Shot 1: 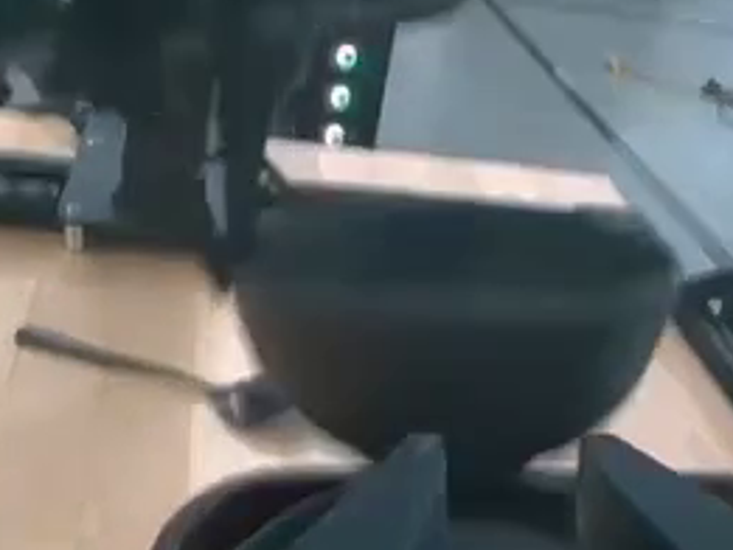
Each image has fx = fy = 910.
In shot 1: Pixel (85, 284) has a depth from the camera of 562 mm.
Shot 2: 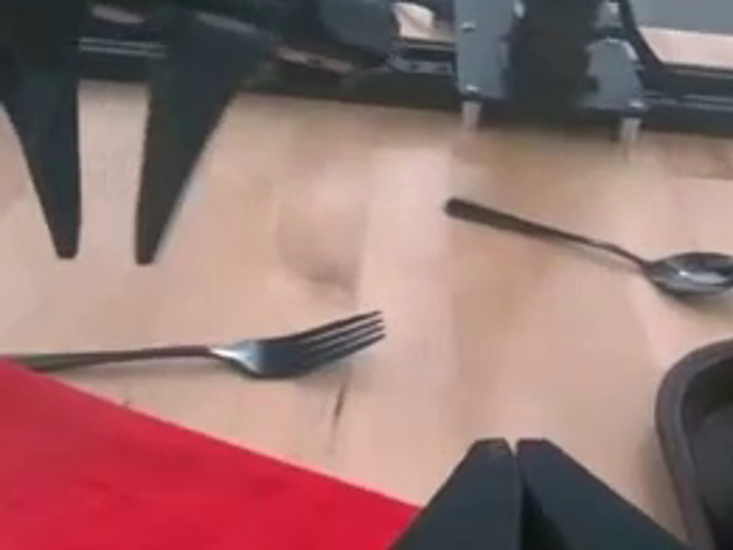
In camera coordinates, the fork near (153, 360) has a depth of 399 mm.
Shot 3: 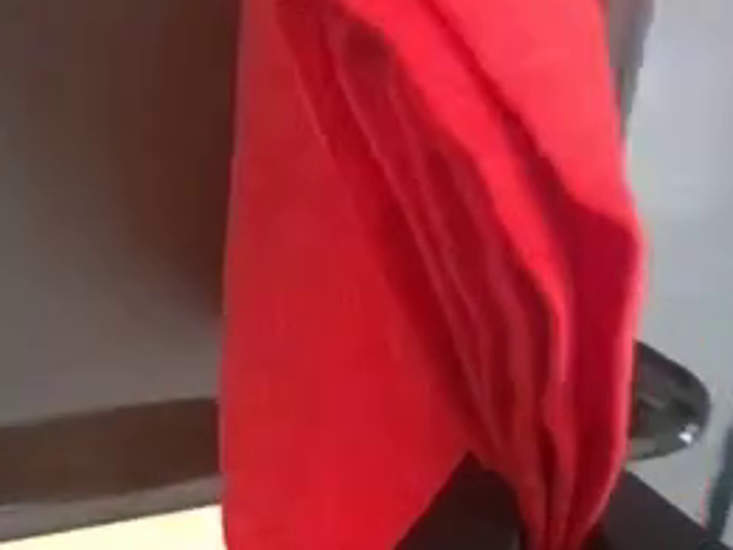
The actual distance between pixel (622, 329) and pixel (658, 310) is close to 1717 mm.
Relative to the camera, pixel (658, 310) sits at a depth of 1710 mm.
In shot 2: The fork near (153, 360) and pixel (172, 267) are 69 mm apart.
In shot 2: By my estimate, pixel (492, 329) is 430 mm from the camera.
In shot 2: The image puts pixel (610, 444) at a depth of 372 mm.
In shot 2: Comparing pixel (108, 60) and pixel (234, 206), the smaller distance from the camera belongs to pixel (234, 206).
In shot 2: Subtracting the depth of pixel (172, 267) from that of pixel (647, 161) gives 116 mm.
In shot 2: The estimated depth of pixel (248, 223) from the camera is 491 mm.
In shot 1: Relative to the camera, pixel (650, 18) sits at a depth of 4722 mm.
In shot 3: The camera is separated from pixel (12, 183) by 204 mm.
